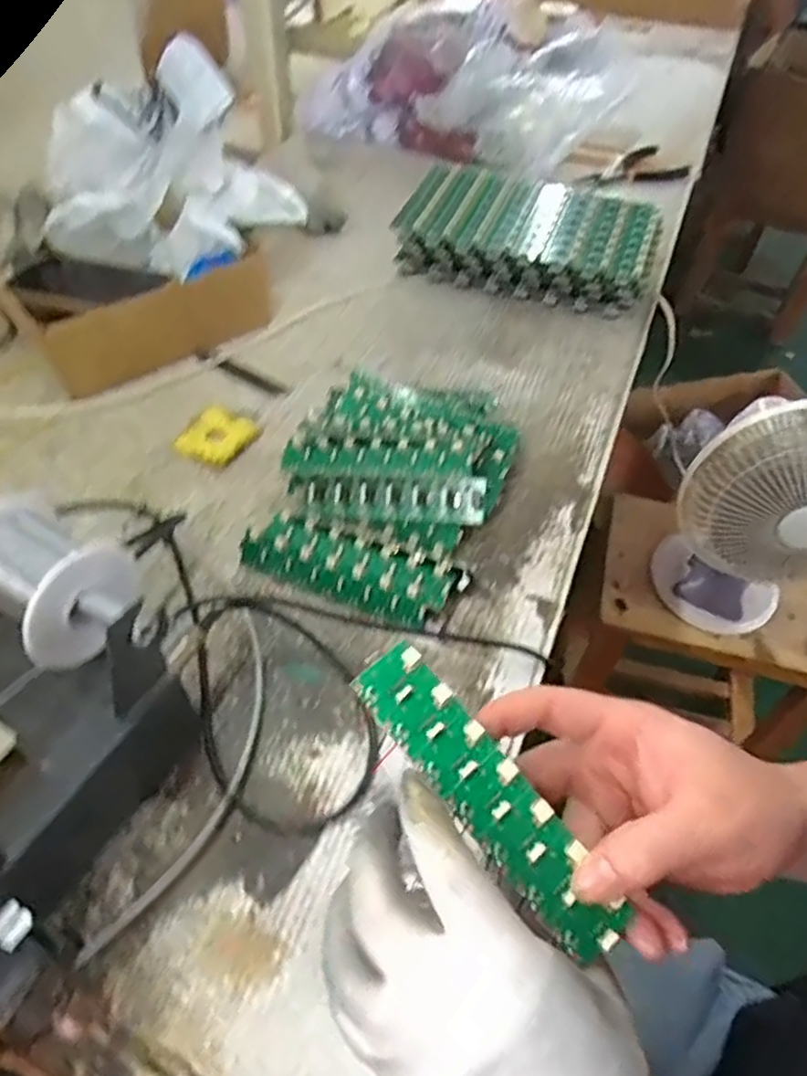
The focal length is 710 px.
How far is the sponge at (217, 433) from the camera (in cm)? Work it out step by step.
Edges: (195, 461), (244, 414)
Real size: about 5.6 cm
Size in the image = sqrt((244 - 195)^2 + (461 - 414)^2) = 68 px
Distance from the camera = focal length * real size / size in the image = 710 * 5.6 / 68 = 58.5 cm
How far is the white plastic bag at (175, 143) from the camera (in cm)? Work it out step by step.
Edges: (54, 113), (306, 224)
Real size: about 24.3 cm
Size in the image = sqrt((306 - 54)^2 + (224 - 113)^2) = 275 px
Distance from the camera = focal length * real size / size in the image = 710 * 24.3 / 275 = 62.7 cm
